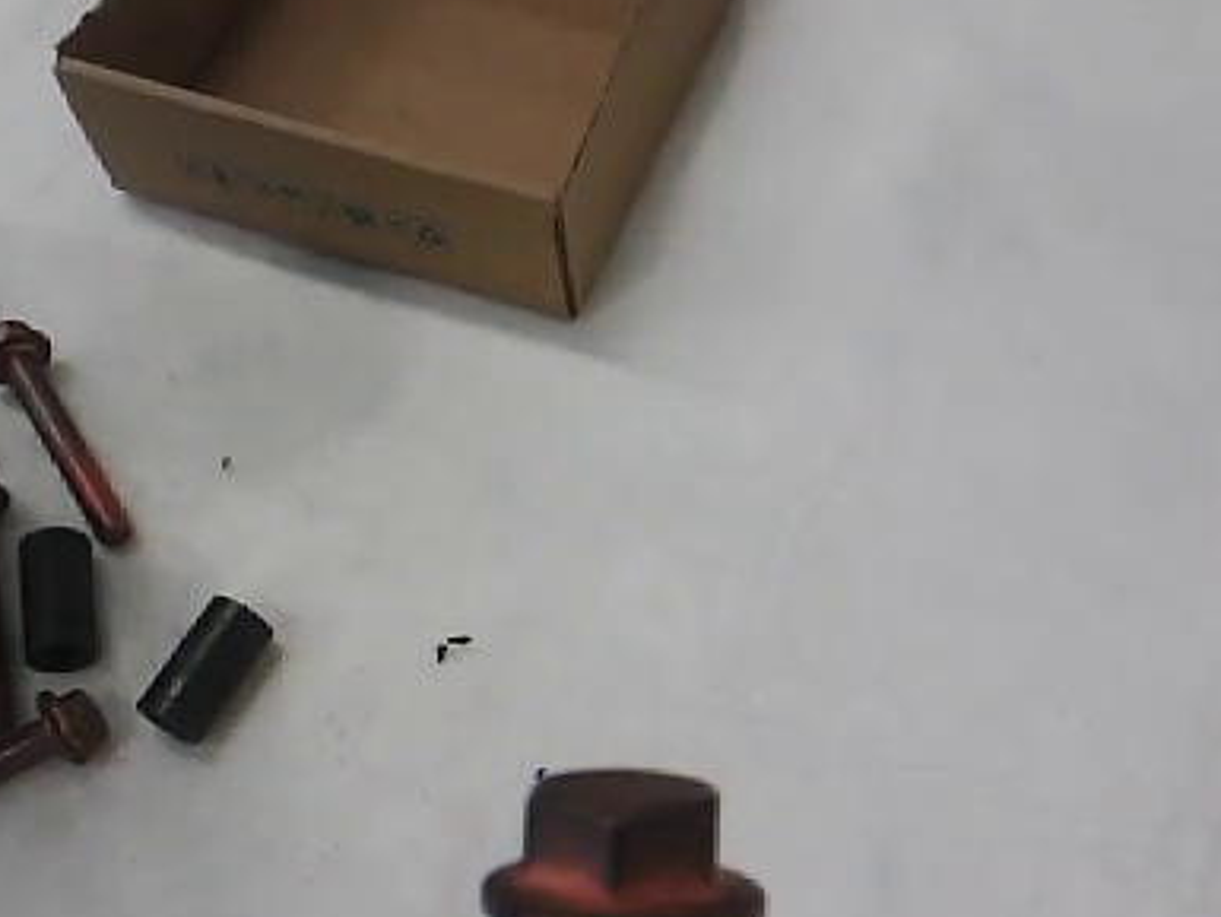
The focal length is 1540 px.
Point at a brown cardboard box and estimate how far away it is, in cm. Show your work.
Pixel: (321, 191)
Endpoints: (65, 96), (686, 96)
Apparent span = 686 - 65 = 621 px
True span ~ 17.2 cm
Depth = focal length * true span / apparent span = 1540 * 17.2 / 621 = 42.7 cm
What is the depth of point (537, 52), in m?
0.468
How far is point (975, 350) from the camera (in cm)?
41.3
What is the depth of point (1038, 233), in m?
0.428
